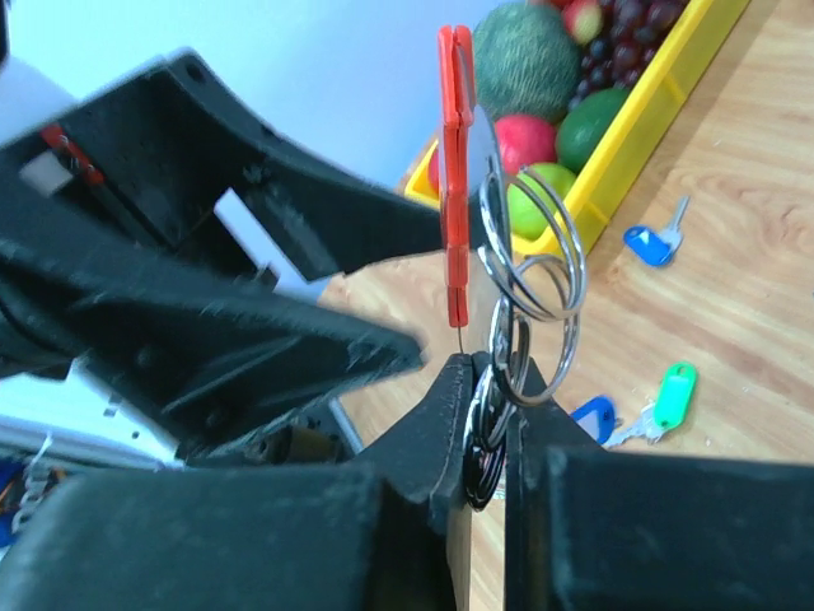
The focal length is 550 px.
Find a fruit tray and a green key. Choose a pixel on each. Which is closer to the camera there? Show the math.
Fruit tray: pixel (672, 75), depth ≈ 44.7 cm
Green key: pixel (679, 381), depth ≈ 36.5 cm
Depths: 36.5 < 44.7
Closer: green key
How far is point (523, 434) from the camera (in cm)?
8.9
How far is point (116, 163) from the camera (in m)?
0.174
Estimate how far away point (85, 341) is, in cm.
14.5
